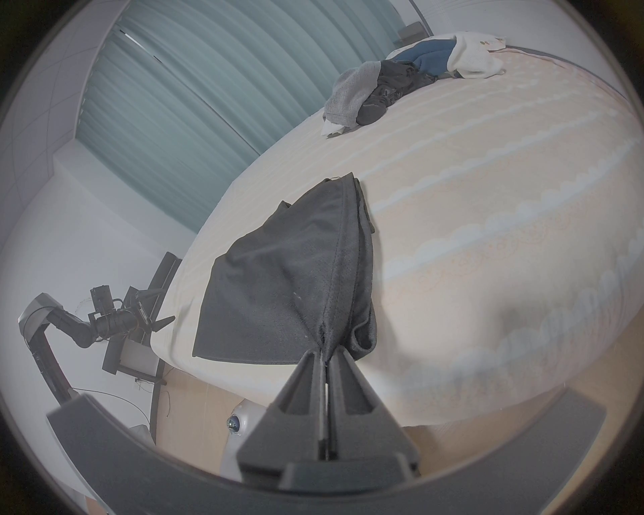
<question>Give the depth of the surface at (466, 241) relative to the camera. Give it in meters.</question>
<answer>0.098 meters</answer>
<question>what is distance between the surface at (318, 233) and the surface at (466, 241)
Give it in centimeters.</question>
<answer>12.4 centimeters</answer>
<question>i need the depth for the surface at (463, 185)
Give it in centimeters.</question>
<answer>11.9 centimeters</answer>
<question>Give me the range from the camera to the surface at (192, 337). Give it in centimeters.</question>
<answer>28.5 centimeters</answer>
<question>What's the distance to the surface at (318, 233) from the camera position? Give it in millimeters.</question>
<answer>168 millimeters</answer>
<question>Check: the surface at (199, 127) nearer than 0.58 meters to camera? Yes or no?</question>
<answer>No</answer>
